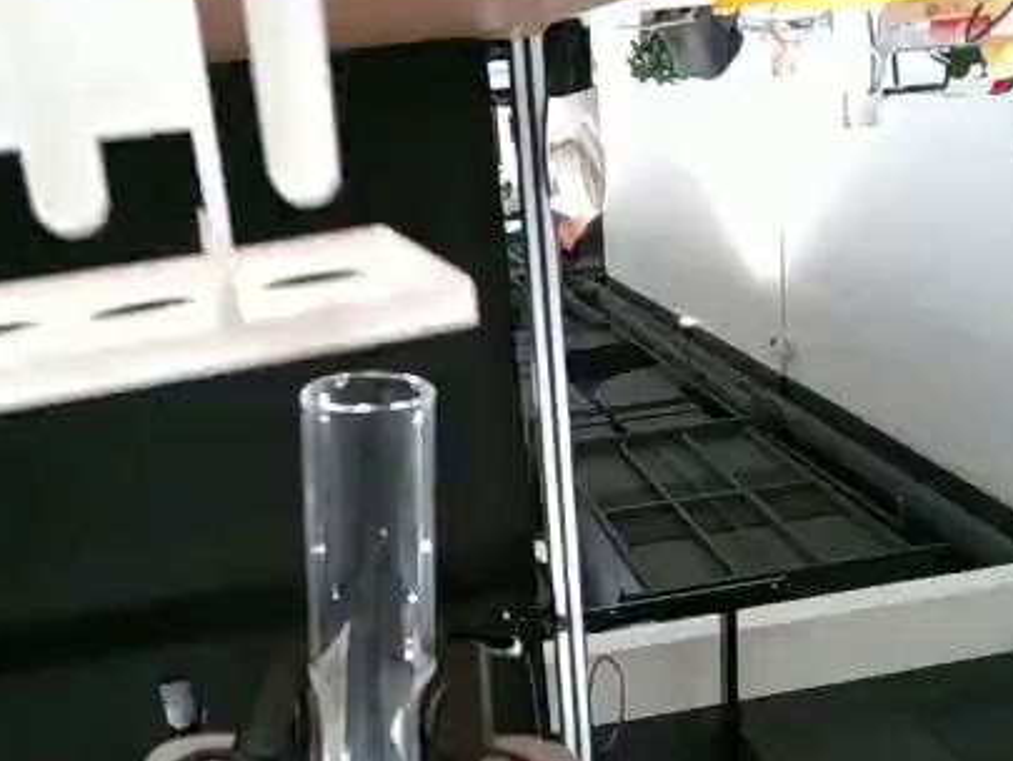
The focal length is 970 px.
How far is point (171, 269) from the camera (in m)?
0.190
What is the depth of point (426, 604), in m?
0.141
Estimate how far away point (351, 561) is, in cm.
13.7
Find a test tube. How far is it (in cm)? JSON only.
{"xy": [366, 419], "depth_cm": 13.3}
